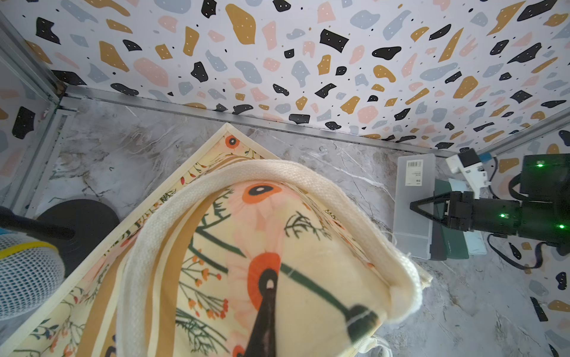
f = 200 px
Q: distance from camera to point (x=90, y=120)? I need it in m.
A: About 0.382 metres.
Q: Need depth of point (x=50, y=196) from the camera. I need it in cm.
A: About 32.7 centimetres.
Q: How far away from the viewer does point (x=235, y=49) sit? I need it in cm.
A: About 35.7 centimetres.
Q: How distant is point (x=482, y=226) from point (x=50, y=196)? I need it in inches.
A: About 29.0 inches.
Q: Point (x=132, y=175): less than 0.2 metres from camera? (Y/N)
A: N.
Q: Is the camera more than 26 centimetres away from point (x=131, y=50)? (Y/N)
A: Y.
